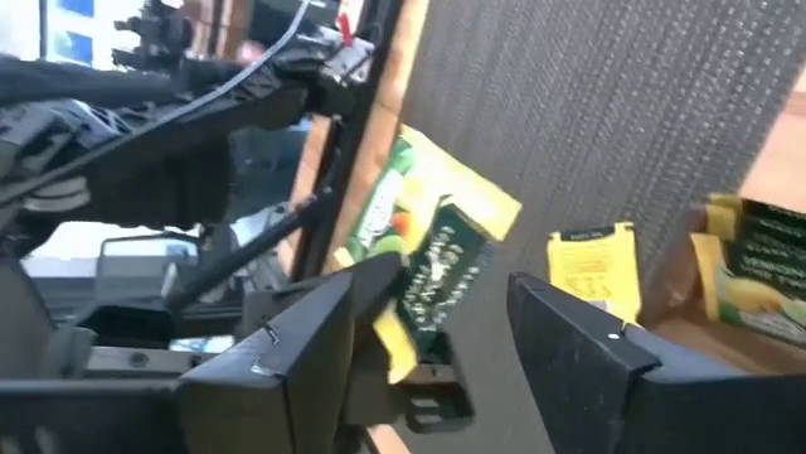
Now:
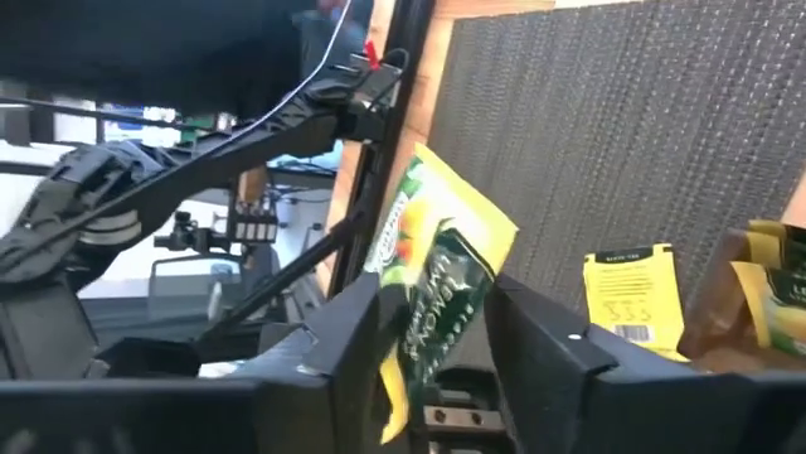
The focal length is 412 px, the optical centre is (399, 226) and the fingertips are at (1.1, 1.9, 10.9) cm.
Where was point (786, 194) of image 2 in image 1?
[739, 175]
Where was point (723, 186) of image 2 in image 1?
[684, 167]
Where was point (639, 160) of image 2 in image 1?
[606, 141]
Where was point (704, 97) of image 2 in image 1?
[671, 82]
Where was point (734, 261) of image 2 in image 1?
[694, 233]
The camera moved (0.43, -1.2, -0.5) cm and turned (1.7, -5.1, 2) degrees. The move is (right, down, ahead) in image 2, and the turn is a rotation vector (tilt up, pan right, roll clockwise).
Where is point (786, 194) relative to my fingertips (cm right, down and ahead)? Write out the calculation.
In image 1: (739, 175)
Lens distortion: small
Without the rotation = (739, 175) rotated by (-1.7, 5.1, -2) degrees = (802, 170)
Parallax in y = 170 - 194 = -24 px
Pixels from centre = 170 - 226 = -56 px
Depth = (focal length * move down - pixels from centre * move ahead) / parallax = (412 * (-1.2) - (-56) * (-0.5)) / (-24) = (-494.4 - 28) / (-24) = -522.4 / (-24) = 21.8 cm
Right of the camera ~ 20.8 cm
Down from the camera ~ -1.7 cm
Offset = (right, down, depth) - fingertips = (20.8, -1.7, 21.8) - (1.1, 1.9, 10.9) = (19.7, -3.6, 10.9) cm
Between the fingers? no
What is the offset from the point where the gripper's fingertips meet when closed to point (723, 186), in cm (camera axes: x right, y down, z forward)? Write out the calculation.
In image 1: (684, 167)
Lens distortion: small
Without the rotation = (684, 167) rotated by (-1.7, 5.1, -2) degrees = (738, 165)
Parallax in y = 165 - 186 = -21 px
Pixels from centre = 165 - 226 = -61 px
Depth = (focal length * move down - pixels from centre * move ahead) / parallax = (412 * (-1.2) - (-61) * (-0.5)) / (-21) = (-494.4 - 30.5) / (-21) = -524.9 / (-21) = 25.0 cm
Right of the camera ~ 19.9 cm
Down from the camera ~ -2.5 cm
Offset = (right, down, depth) - fingertips = (19.9, -2.5, 25.0) - (1.1, 1.9, 10.9) = (18.8, -4.4, 14.1) cm
Between the fingers? no
